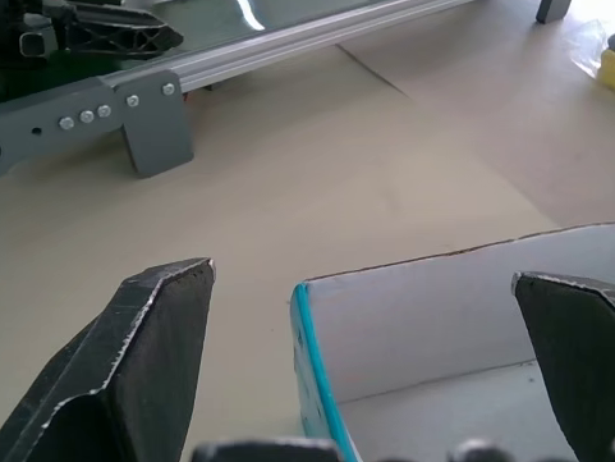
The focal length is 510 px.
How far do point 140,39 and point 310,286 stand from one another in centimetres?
20.5

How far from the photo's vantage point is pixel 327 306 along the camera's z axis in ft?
0.556

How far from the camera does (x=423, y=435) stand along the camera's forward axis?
0.210m

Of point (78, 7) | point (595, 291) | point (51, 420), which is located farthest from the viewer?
point (78, 7)

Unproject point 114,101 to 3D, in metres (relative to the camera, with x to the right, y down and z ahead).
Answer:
(-0.112, -0.075, 0.301)

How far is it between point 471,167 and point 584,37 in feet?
0.976

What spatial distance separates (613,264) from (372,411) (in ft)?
0.390

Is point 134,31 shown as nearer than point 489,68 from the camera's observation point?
Yes

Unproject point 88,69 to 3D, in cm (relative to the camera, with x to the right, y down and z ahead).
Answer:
(-12.7, -9.4, 30.3)

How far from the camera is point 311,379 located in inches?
5.63

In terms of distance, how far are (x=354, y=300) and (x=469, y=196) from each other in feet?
0.651

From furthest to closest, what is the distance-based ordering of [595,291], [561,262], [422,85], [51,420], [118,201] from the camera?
[422,85]
[118,201]
[561,262]
[595,291]
[51,420]

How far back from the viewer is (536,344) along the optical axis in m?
0.095

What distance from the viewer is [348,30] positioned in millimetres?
386

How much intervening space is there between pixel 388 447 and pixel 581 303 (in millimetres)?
153

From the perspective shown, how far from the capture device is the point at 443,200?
336 millimetres

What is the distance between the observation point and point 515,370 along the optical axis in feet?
0.753

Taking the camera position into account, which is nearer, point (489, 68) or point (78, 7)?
point (78, 7)

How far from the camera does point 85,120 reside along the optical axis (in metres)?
0.294

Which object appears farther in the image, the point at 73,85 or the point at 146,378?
the point at 73,85

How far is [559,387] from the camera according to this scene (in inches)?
3.37

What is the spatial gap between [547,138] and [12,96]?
1.203 ft

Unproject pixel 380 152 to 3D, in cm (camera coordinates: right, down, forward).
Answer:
(5.4, -5.8, 37.6)
